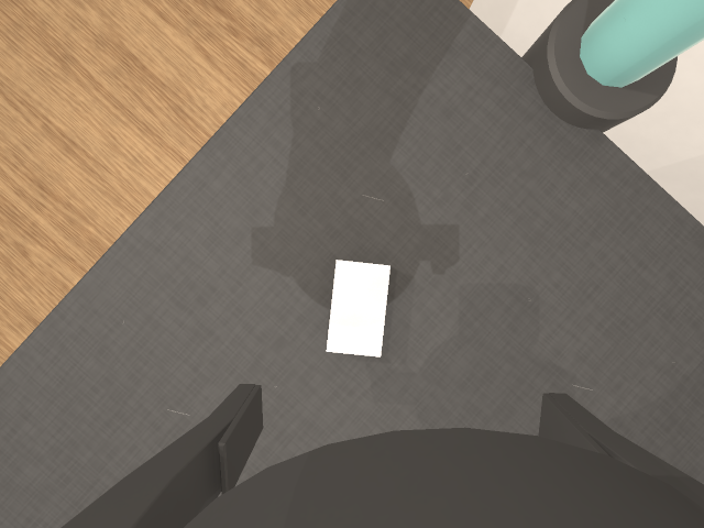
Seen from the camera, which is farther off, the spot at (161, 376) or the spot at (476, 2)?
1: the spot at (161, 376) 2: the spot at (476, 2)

2: the spot at (476, 2)

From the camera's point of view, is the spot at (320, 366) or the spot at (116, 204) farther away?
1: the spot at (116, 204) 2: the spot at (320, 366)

1: the spot at (116, 204)

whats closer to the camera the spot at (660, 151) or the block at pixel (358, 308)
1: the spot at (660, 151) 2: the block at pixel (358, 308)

2: the block at pixel (358, 308)

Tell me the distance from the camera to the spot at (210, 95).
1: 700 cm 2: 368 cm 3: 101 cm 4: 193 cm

3: 101 cm

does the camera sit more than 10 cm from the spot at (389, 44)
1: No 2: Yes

2: Yes

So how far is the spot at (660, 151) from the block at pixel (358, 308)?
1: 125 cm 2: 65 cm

2: 65 cm

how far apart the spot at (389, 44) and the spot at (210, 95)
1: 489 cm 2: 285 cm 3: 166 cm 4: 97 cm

4: 97 cm

